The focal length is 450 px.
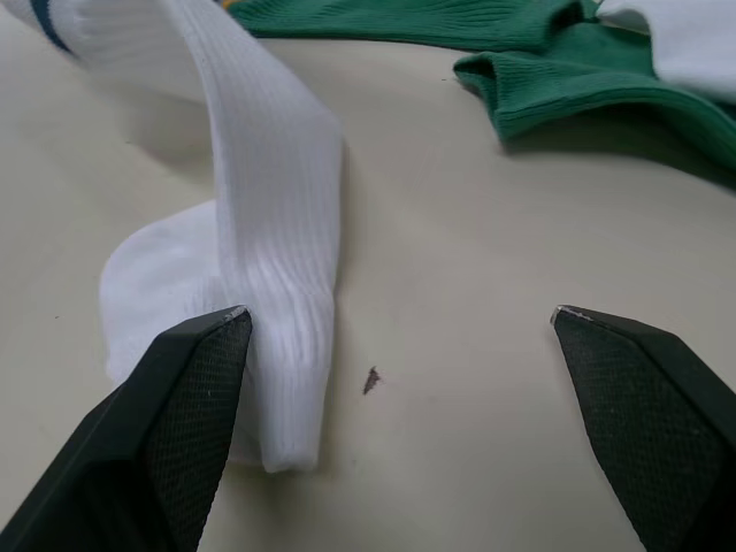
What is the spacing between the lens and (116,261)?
0.415ft

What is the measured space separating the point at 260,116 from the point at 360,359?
0.213ft

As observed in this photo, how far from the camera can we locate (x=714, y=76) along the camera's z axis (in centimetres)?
15.3

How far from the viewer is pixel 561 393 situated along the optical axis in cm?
10.2

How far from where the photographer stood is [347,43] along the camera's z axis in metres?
0.229

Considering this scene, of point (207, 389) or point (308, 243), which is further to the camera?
point (308, 243)

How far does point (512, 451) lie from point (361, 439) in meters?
0.033

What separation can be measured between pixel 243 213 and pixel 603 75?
0.132 meters

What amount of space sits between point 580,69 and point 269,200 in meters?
0.131

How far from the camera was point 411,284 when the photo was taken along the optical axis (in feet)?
0.410

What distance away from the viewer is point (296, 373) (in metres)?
0.101

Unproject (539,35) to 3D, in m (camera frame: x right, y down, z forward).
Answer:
(0.074, -0.102, 0.191)

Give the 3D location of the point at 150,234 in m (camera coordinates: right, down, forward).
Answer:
(-0.061, -0.011, 0.125)

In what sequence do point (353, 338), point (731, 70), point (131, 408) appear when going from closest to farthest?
point (131, 408) → point (353, 338) → point (731, 70)

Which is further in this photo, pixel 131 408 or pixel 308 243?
pixel 308 243

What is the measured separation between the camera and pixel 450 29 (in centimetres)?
21.4

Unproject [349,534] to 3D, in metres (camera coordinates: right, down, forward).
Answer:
(-0.004, 0.052, 0.089)

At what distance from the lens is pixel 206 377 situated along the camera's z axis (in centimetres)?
7.5

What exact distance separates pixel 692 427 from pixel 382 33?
22.0 cm

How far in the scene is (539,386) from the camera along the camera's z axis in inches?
4.08

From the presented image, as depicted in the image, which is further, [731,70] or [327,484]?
[731,70]

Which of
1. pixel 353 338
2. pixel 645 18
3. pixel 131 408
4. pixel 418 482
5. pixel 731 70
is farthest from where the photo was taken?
pixel 645 18
